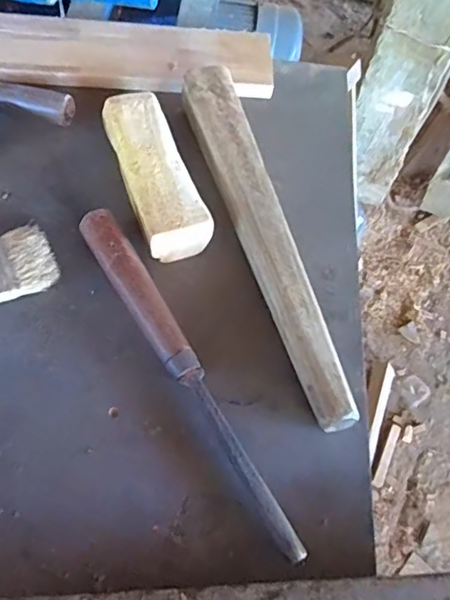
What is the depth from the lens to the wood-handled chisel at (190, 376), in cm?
39.0
